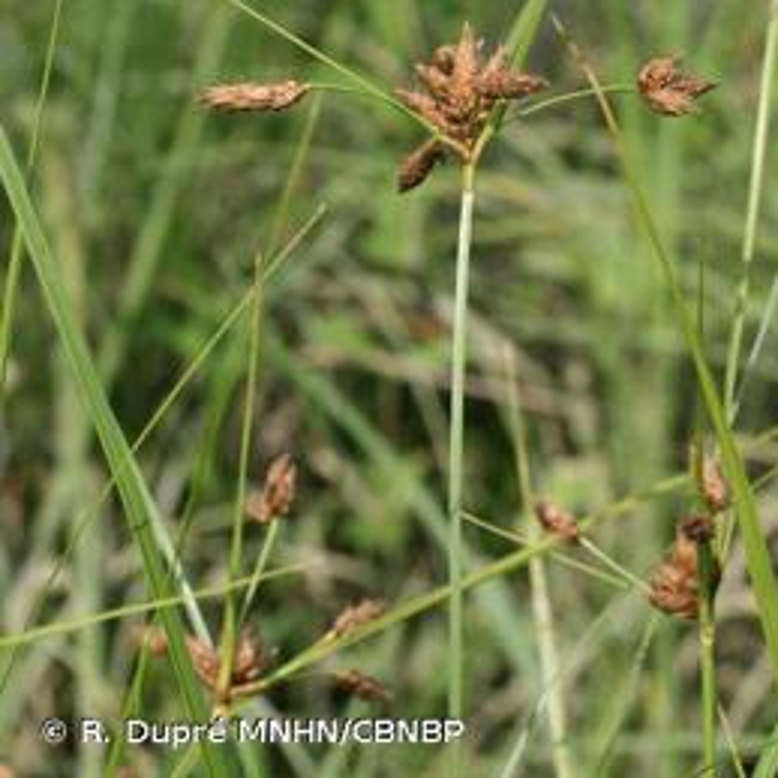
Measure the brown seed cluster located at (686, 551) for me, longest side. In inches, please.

1.0in

